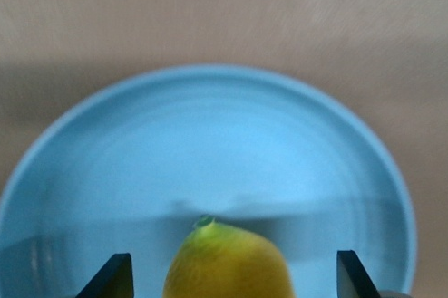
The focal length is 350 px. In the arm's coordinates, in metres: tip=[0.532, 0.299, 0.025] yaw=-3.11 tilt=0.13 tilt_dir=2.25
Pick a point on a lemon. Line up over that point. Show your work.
Lemon: at (227, 287)
Going straight down, the gripper lands at: (235, 256)
Error right in the picture: about -0.004 m
Error up in the picture: about 0.003 m
Picture right, in the arm's axes = (cos(yaw), sin(yaw)) = (cos(-3.11), sin(-3.11)) = (-1.000, -0.032)
Picture up, in the arm's axes = (-sin(yaw), cos(yaw)) = (0.032, -1.000)
Move = error right * picture right + error up * picture up = -0.004 * (-1.000, -0.032) + 0.003 * (0.032, -1.000) = (0.004, -0.003) m
Target = tip + move = (0.532, 0.299) + (0.004, -0.003) = (0.536, 0.296) m
Length of the move = sqrt(0.004^2 + (-0.003)^2) = 0.005 m
Lined up to begin with (within 0.02 m)? 0.005 < 0.02, so yes
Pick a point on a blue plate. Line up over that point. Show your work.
Blue plate: at (238, 146)
Going straight down, the gripper lands at: (235, 256)
Error right in the picture: about 0.003 m
Error up in the picture: about 0.047 m
Picture right, in the arm's axes = (cos(yaw), sin(yaw)) = (cos(-3.11), sin(-3.11)) = (-1.000, -0.032)
Picture up, in the arm's axes = (-sin(yaw), cos(yaw)) = (0.032, -1.000)
Move = error right * picture right + error up * picture up = 0.003 * (-1.000, -0.032) + 0.047 * (0.032, -1.000) = (-0.001, -0.047) m
Target = tip + move = (0.532, 0.299) + (-0.001, -0.047) = (0.531, 0.252) m
Length of the move = sqrt((-0.001)^2 + (-0.047)^2) = 0.047 m
Lined up to begin with (within 0.02 m)? 0.047 >= 0.02, so no
